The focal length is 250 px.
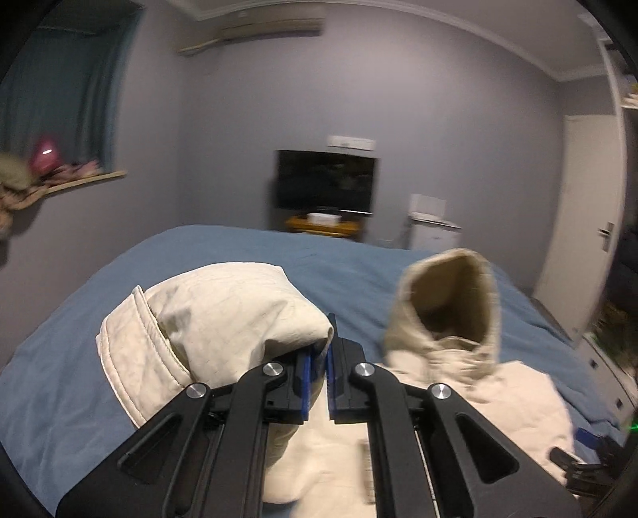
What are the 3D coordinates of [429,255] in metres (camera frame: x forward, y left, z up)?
(1.083, -0.522, 0.029)

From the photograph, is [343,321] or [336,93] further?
[336,93]

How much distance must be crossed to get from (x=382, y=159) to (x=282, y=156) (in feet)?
2.39

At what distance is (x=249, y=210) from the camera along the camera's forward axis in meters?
1.94

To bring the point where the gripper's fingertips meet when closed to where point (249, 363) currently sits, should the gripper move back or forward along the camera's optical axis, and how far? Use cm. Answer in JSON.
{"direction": "back", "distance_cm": 4.3}

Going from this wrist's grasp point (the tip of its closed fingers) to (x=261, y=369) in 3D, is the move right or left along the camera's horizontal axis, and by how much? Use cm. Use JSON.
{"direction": "left", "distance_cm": 2.0}

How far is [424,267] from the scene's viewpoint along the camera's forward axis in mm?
451

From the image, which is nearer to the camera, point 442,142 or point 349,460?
point 349,460

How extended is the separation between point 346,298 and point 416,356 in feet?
0.96

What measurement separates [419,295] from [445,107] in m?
1.76

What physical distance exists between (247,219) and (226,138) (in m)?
0.74

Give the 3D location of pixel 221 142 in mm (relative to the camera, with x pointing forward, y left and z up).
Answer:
(1777, 837, 1015)

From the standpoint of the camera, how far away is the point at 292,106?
5.318ft

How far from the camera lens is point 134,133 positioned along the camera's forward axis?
1250 millimetres

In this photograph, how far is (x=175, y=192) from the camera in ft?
6.29

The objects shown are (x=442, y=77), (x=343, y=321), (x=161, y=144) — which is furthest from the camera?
(x=161, y=144)

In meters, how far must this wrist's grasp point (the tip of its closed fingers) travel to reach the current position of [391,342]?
0.38

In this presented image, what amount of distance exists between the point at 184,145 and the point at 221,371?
93.73 inches

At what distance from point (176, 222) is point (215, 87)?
1317 millimetres

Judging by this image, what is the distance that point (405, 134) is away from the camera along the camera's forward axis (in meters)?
1.57

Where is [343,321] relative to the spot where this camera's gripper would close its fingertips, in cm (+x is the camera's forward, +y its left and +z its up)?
(45.6, -5.8, -11.3)

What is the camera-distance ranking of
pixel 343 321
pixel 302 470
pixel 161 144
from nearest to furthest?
pixel 302 470 < pixel 343 321 < pixel 161 144

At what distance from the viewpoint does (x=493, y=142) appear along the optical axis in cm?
144.6

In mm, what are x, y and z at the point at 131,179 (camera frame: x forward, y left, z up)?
(1364, 1431, 618)

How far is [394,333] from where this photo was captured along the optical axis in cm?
44.9

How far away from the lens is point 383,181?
1.70m

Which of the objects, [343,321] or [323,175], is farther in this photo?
[323,175]
